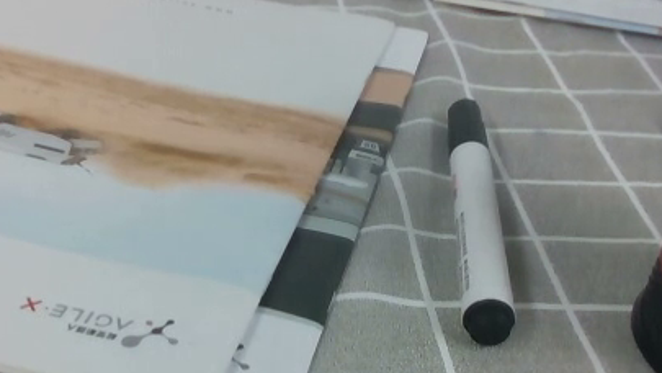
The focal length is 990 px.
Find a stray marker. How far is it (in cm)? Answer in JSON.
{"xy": [476, 228], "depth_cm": 33.3}
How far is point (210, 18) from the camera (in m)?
0.478
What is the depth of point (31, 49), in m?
0.450
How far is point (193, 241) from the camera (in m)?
0.340
